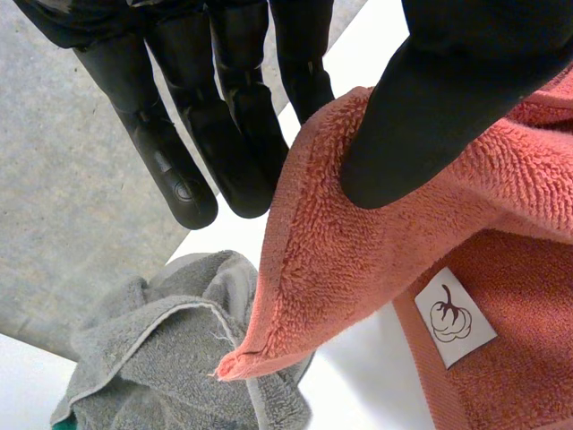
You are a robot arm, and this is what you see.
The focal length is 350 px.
**What's the camera depth reading for the point at (154, 195)? Measure in mm. Format: JSON**
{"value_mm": 663}

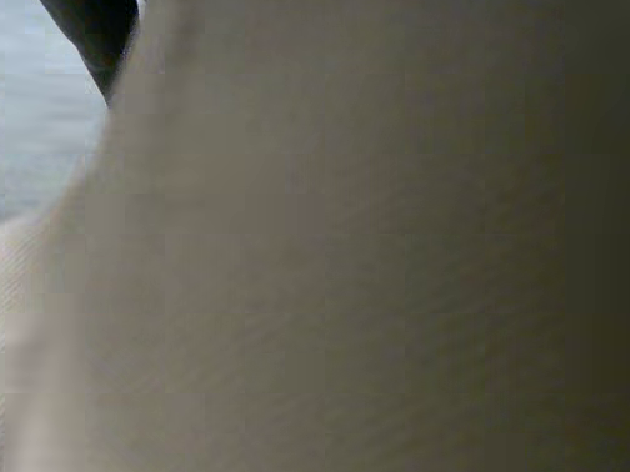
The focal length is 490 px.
**What's the camera depth reading for the point at (61, 127)? Measure in mm. Format: JSON**
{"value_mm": 633}

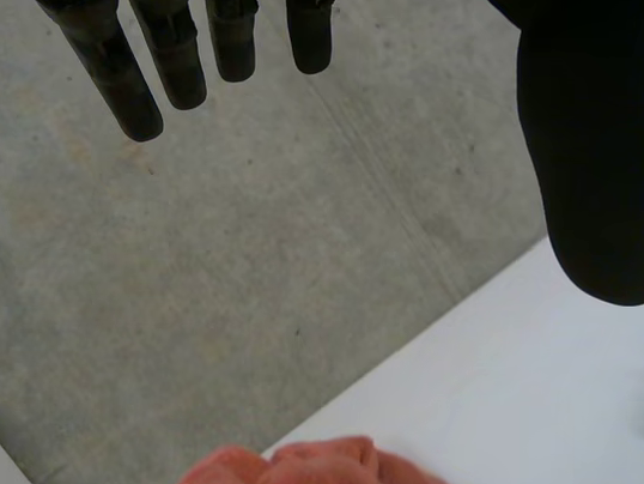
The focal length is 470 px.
**What's the camera depth reading for the point at (376, 401)? Measure in mm. Format: JSON**
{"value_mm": 544}

